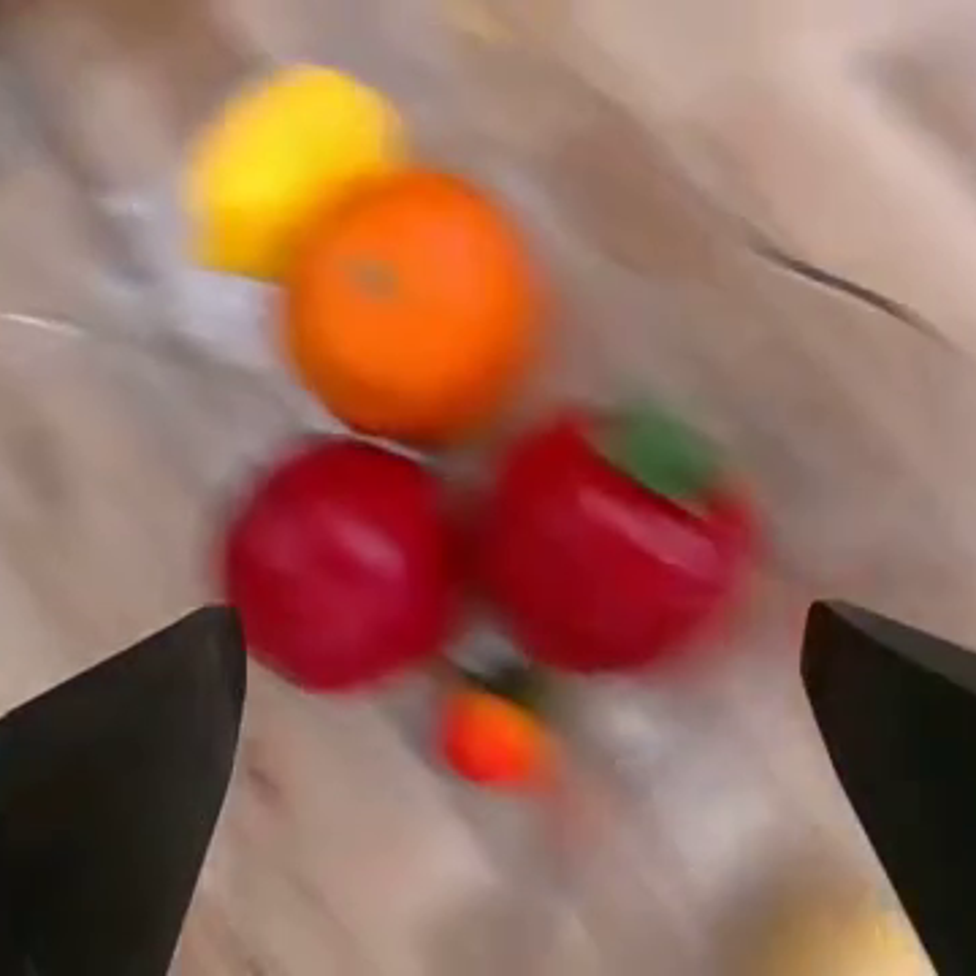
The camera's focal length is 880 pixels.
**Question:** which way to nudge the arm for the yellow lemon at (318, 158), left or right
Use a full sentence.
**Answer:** With the gripper as reference, the yellow lemon at (318, 158) sits to the left.

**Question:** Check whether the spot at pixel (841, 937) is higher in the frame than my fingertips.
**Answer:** No.

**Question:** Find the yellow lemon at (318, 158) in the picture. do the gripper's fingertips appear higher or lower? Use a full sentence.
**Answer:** In the picture, the gripper's fingertips appear lower than the yellow lemon at (318, 158).

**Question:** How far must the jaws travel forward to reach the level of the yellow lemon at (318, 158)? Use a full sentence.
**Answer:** Measured along the approach axis, the fingertips are short of the yellow lemon at (318, 158) by 140 millimeters.

